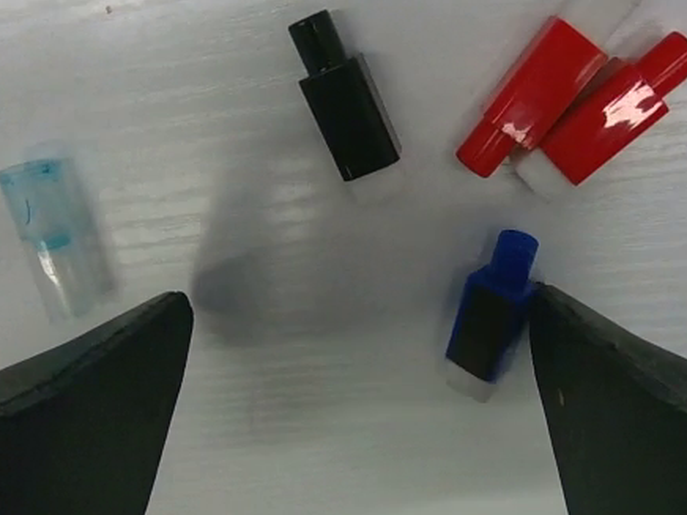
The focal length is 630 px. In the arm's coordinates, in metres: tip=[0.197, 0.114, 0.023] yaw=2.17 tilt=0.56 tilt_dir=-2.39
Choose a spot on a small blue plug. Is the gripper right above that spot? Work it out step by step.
Small blue plug: at (497, 295)
Where the gripper would land: (359, 299)
Offset right in the picture ~ 0.032 m
Offset up in the picture ~ 0.008 m
Picture right, in the arm's axes = (cos(yaw), sin(yaw)) = (cos(2.17), sin(2.17)) = (-0.564, 0.826)
Picture up, in the arm's axes = (-sin(yaw), cos(yaw)) = (-0.826, -0.564)
Move = offset right * picture right + offset up * picture up = 0.032 * (-0.564, 0.826) + 0.008 * (-0.826, -0.564) = (-0.025, 0.022) m
Target = tip + move = (0.197, 0.114) + (-0.025, 0.022) = (0.172, 0.136) m
Distance to move = sqrt((-0.025)**2 + 0.022**2) = 0.033 m
Lined up (within 0.02 m)? 0.033 >= 0.02, so no
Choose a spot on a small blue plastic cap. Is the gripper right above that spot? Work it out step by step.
Small blue plastic cap: at (514, 251)
Where the gripper would land: (359, 299)
Offset right in the picture ~ 0.037 m
Offset up in the picture ~ 0.016 m
Picture right, in the arm's axes = (cos(yaw), sin(yaw)) = (cos(2.17), sin(2.17)) = (-0.564, 0.826)
Picture up, in the arm's axes = (-sin(yaw), cos(yaw)) = (-0.826, -0.564)
Move = offset right * picture right + offset up * picture up = 0.037 * (-0.564, 0.826) + 0.016 * (-0.826, -0.564) = (-0.034, 0.022) m
Target = tip + move = (0.197, 0.114) + (-0.034, 0.022) = (0.163, 0.136) m
Distance to move = sqrt((-0.034)**2 + 0.022**2) = 0.040 m
Lined up (within 0.02 m)? 0.040 >= 0.02, so no
